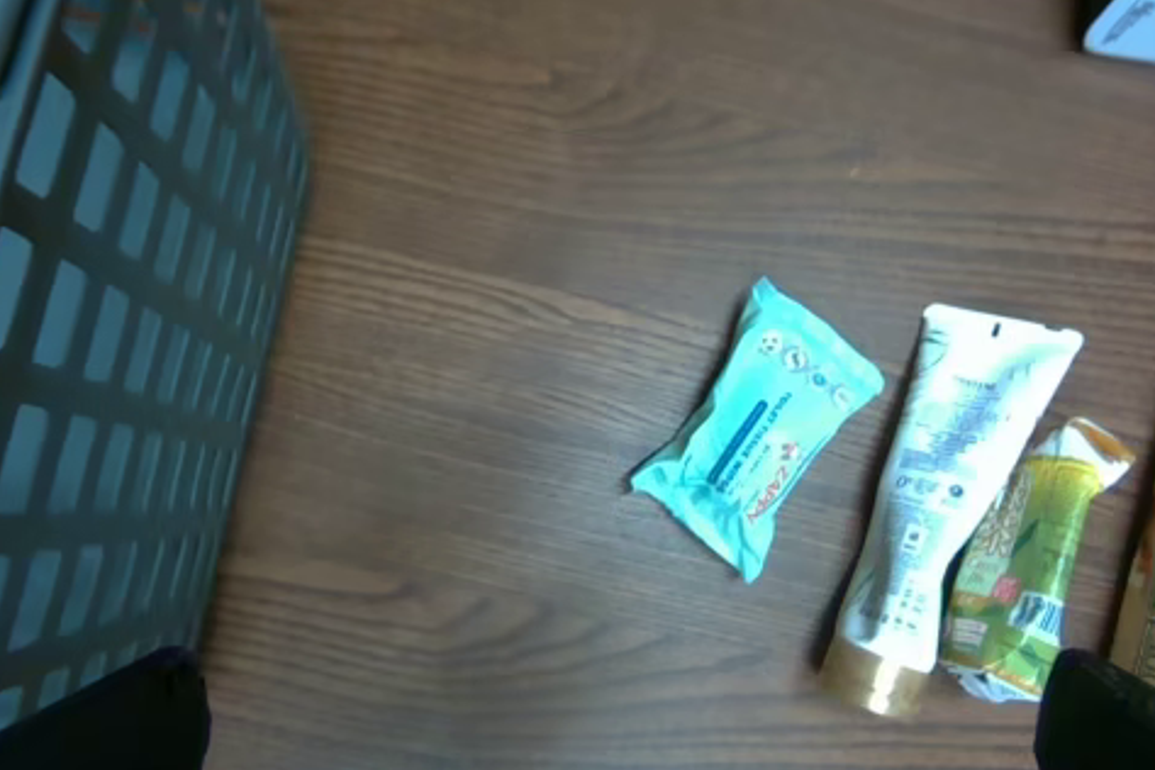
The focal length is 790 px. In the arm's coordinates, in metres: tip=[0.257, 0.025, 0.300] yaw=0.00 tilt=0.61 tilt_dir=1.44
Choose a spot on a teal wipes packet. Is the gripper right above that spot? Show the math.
Teal wipes packet: pixel (798, 383)
Going straight down, the gripper lands at: (551, 568)
Gap right in the image: about 0.120 m
Gap up in the image: about 0.092 m
Image right, in the arm's axes = (cos(yaw), sin(yaw)) = (cos(0.00), sin(0.00)) = (1.000, 0.000)
Image up, in the arm's axes = (-sin(yaw), cos(yaw)) = (0.000, 1.000)
Move = gap right * image right + gap up * image up = 0.120 * (1.000, 0.000) + 0.092 * (0.000, 1.000) = (0.120, 0.092) m
Target = tip + move = (0.257, 0.025) + (0.120, 0.092) = (0.377, 0.117) m
Length of the move = sqrt(0.120^2 + 0.092^2) = 0.151 m
Lined up (within 0.02 m)? 0.151 >= 0.02, so no
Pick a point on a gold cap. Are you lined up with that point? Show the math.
Gold cap: pixel (868, 681)
Going straight down, the gripper lands at: (551, 568)
Gap right in the image: about 0.146 m
Gap up in the image: about -0.048 m
Image right, in the arm's axes = (cos(yaw), sin(yaw)) = (cos(0.00), sin(0.00)) = (1.000, 0.000)
Image up, in the arm's axes = (-sin(yaw), cos(yaw)) = (0.000, 1.000)
Move = gap right * image right + gap up * image up = 0.146 * (1.000, 0.000) + (-0.048) * (0.000, 1.000) = (0.146, -0.048) m
Target = tip + move = (0.257, 0.025) + (0.146, -0.048) = (0.403, -0.023) m
Length of the move = sqrt(0.146^2 + (-0.048)^2) = 0.154 m
Lined up (within 0.02 m)? 0.154 >= 0.02, so no
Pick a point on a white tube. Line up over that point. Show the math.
White tube: pixel (992, 361)
Going straight down, the gripper lands at: (551, 568)
Gap right in the image: about 0.223 m
Gap up in the image: about 0.106 m
Image right, in the arm's axes = (cos(yaw), sin(yaw)) = (cos(0.00), sin(0.00)) = (1.000, 0.000)
Image up, in the arm's axes = (-sin(yaw), cos(yaw)) = (0.000, 1.000)
Move = gap right * image right + gap up * image up = 0.223 * (1.000, 0.000) + 0.106 * (0.000, 1.000) = (0.223, 0.106) m
Target = tip + move = (0.257, 0.025) + (0.223, 0.106) = (0.480, 0.131) m
Length of the move = sqrt(0.223^2 + 0.106^2) = 0.247 m
Lined up before moving (within 0.02 m)? 0.247 >= 0.02, so no
